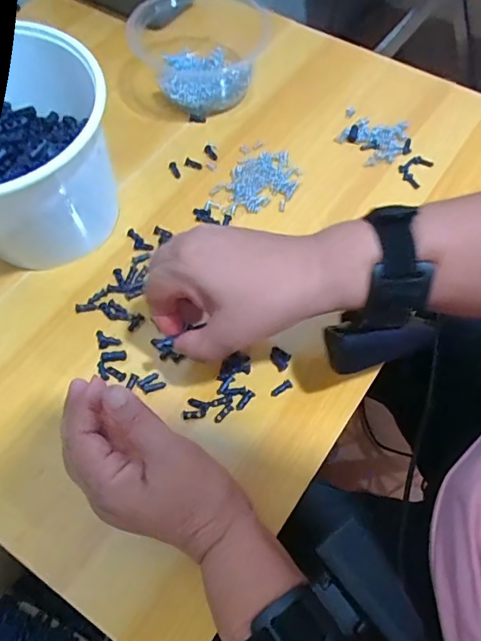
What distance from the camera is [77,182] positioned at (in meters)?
0.380

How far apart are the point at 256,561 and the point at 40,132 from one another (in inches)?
15.13

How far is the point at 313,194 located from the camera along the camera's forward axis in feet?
1.461

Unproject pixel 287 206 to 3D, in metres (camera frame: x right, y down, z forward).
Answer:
(0.045, -0.104, 0.440)

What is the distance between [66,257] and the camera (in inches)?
16.23

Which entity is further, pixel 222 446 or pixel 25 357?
pixel 25 357

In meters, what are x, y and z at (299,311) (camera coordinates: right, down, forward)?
(0.034, -0.004, 0.266)

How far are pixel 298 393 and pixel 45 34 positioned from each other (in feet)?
1.074

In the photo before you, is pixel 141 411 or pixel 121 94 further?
pixel 121 94

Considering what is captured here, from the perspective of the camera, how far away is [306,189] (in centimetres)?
44.7

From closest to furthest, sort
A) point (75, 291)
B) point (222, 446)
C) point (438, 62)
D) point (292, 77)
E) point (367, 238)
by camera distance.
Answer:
point (367, 238)
point (222, 446)
point (75, 291)
point (292, 77)
point (438, 62)

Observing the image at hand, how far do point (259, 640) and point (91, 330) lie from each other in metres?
0.261

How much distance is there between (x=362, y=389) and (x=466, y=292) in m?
0.109

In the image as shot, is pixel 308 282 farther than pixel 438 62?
No

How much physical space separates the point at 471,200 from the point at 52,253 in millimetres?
322

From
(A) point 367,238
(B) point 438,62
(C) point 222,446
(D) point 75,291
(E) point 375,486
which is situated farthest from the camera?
(B) point 438,62

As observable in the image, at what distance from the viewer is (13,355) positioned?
375 mm

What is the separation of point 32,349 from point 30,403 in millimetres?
46

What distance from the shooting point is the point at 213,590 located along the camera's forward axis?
0.246m

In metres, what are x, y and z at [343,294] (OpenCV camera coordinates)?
(0.058, -0.014, 0.258)

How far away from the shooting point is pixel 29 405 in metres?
0.354

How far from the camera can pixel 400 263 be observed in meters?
0.252

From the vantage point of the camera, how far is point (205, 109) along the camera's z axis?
497mm
